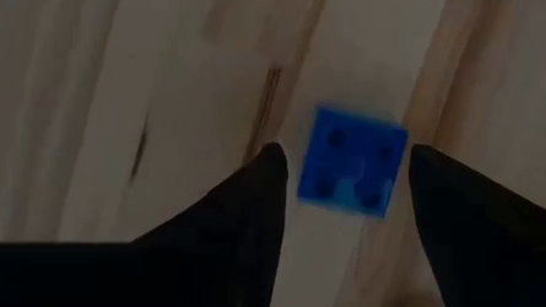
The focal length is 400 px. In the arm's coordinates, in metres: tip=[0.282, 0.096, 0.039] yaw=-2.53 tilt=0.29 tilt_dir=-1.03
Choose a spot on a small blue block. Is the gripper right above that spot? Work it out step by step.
Small blue block: at (350, 161)
Spot straight below the gripper: (347, 152)
Gap right in the image ≈ 0.000 m
Gap up in the image ≈ -0.003 m
Image right, in the arm's axes = (cos(yaw), sin(yaw)) = (cos(-2.53), sin(-2.53)) = (-0.819, -0.574)
Image up, in the arm's axes = (-sin(yaw), cos(yaw)) = (0.574, -0.819)
Move = gap right * image right + gap up * image up = 0.000 * (-0.819, -0.574) + (-0.003) * (0.574, -0.819) = (-0.002, 0.002) m
Goal = tip + move = (0.282, 0.096) + (-0.002, 0.002) = (0.280, 0.098) m
Length of the move = sqrt((-0.002)^2 + 0.002^2) = 0.003 m
Lined up (within 0.02 m)? 0.003 < 0.02, so yes
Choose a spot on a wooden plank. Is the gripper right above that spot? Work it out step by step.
Wooden plank: at (369, 32)
Spot straight below the gripper: (347, 152)
Gap right in the image ≈ 0.010 m
Gap up in the image ≈ 0.041 m
Image right, in the arm's axes = (cos(yaw), sin(yaw)) = (cos(-2.53), sin(-2.53)) = (-0.819, -0.574)
Image up, in the arm's axes = (-sin(yaw), cos(yaw)) = (0.574, -0.819)
Move = gap right * image right + gap up * image up = 0.010 * (-0.819, -0.574) + 0.041 * (0.574, -0.819) = (0.015, -0.039) m
Goal = tip + move = (0.282, 0.096) + (0.015, -0.039) = (0.297, 0.057) m
Length of the move = sqrt(0.015^2 + (-0.039)^2) = 0.042 m
Lined up (within 0.02 m)? 0.042 >= 0.02, so no
